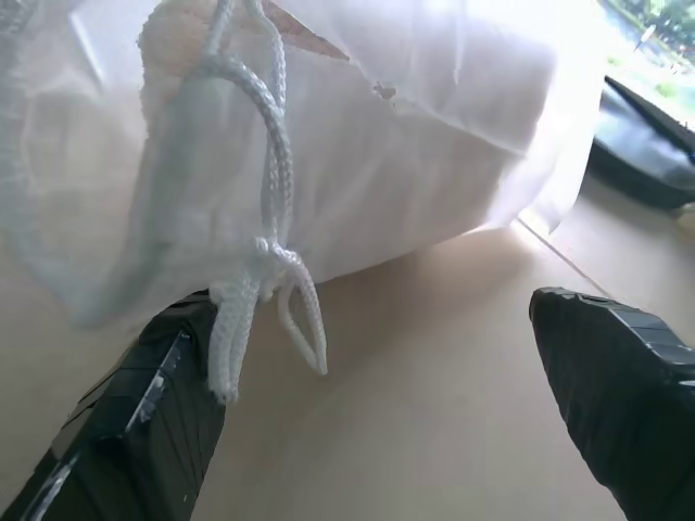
What's the 3D distance pixel (401, 379) to the towel at (436, 119)?

9.8 centimeters

Guess how far pixel (370, 217) is from the lens.

14.3 centimeters

please estimate depth for the towel at (436, 119)

14.2 centimeters

